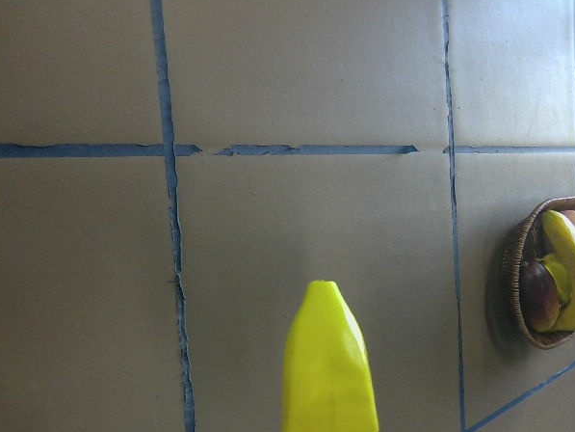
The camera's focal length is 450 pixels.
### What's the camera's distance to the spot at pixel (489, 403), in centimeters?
66.2

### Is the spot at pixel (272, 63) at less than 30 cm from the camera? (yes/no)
No.

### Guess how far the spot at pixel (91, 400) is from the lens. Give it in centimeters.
34.0

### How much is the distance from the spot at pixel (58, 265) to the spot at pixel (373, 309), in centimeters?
33.6

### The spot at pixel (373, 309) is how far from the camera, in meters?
0.518

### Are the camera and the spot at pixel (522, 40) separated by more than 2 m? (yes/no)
No.

